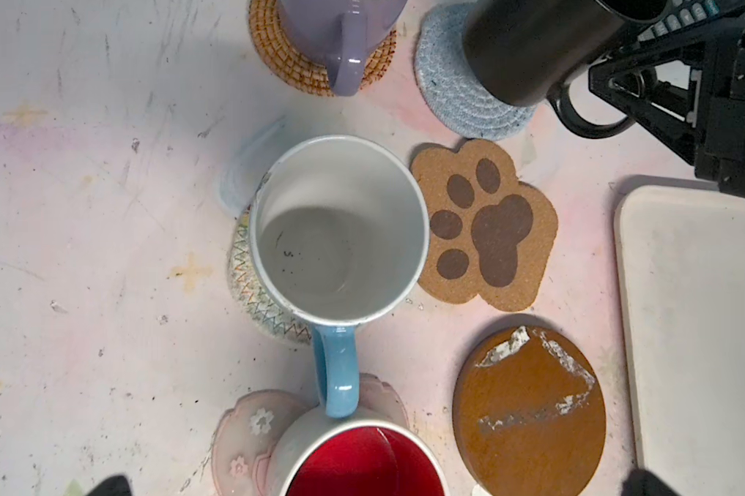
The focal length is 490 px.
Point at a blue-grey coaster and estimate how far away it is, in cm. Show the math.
Pixel: (440, 88)
Endpoints: (425, 14), (502, 140)
Span in pixels = √((502 - 425)² + (140 - 14)²) = 148 px
Real span ≈ 11.0 cm
Distance from the camera = focal length · real span / span in pixels = 490 · 11.0 / 148 = 36.4 cm
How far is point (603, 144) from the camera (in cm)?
41.0
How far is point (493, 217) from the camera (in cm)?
36.2
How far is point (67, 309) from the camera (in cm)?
28.4
